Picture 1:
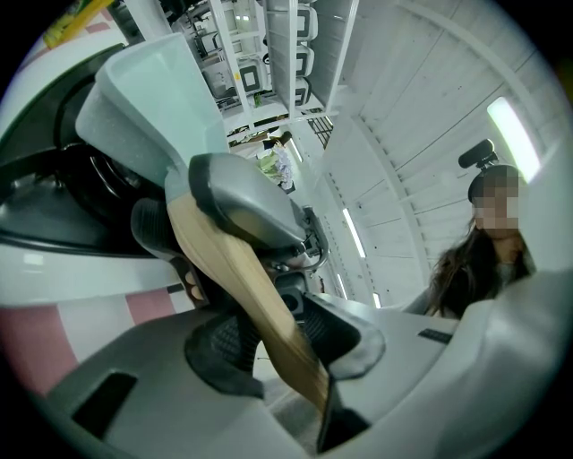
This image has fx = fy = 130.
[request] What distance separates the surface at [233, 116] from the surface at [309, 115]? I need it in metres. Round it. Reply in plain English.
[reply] In the real scene, the surface at [233, 116] and the surface at [309, 115] are separated by 0.8 m, point to point.
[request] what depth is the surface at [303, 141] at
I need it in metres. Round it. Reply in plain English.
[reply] The z-distance from the camera to the surface at [303, 141] is 4.0 m.
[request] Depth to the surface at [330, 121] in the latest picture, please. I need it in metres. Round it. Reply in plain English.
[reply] The distance from the camera to the surface at [330, 121] in the latest picture is 3.7 m.
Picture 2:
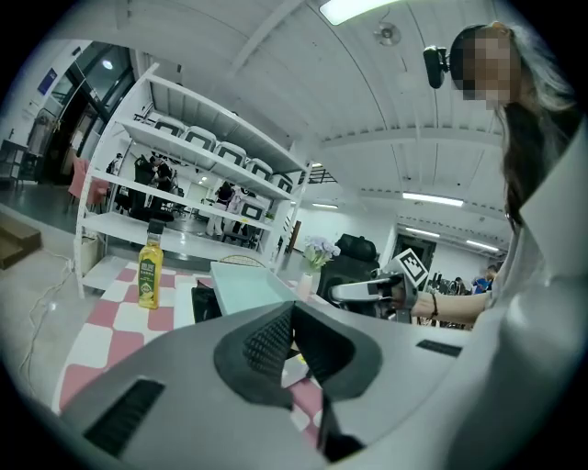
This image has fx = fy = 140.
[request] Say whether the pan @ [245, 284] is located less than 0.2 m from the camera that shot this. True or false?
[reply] False
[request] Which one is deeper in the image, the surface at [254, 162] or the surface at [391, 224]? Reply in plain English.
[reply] Seen from the camera, of the surface at [391, 224] and the surface at [254, 162] the further one is the surface at [391, 224].
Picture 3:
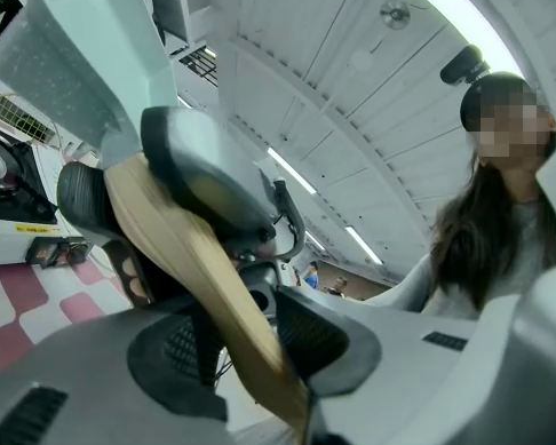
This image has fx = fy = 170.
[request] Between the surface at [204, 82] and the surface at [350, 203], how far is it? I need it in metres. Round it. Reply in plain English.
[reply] Between the surface at [350, 203] and the surface at [204, 82], the distance is 4.5 m.
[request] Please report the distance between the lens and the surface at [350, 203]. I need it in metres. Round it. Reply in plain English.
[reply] From the viewpoint of this photo, the surface at [350, 203] is 3.3 m away.
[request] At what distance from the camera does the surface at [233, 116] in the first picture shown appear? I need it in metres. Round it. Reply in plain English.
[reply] Relative to the camera, the surface at [233, 116] in the first picture shown sits at a depth of 1.2 m.
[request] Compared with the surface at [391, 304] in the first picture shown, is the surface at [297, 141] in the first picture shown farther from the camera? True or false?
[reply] True
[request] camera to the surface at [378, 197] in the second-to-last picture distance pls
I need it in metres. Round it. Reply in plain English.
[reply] From where the picture was taken, the surface at [378, 197] in the second-to-last picture is about 3.2 m away.
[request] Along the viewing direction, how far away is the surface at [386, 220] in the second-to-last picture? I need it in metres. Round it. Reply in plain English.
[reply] The camera sees the surface at [386, 220] in the second-to-last picture at a depth of 3.7 m.
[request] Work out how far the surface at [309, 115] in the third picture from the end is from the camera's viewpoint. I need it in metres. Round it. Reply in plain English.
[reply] The surface at [309, 115] in the third picture from the end appears at a camera distance of 1.2 m.
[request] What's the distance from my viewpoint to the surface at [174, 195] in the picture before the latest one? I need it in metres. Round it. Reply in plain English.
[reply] The camera is separated from the surface at [174, 195] in the picture before the latest one by 0.8 m.
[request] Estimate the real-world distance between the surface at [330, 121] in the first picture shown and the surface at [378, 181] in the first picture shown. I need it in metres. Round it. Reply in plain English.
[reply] Between the surface at [330, 121] in the first picture shown and the surface at [378, 181] in the first picture shown, the distance is 3.2 m.
